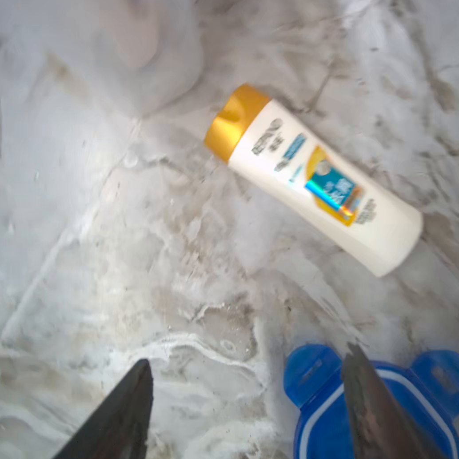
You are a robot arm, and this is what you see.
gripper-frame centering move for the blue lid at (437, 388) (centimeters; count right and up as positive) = 10.1, -6.7
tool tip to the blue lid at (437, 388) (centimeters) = 12.7
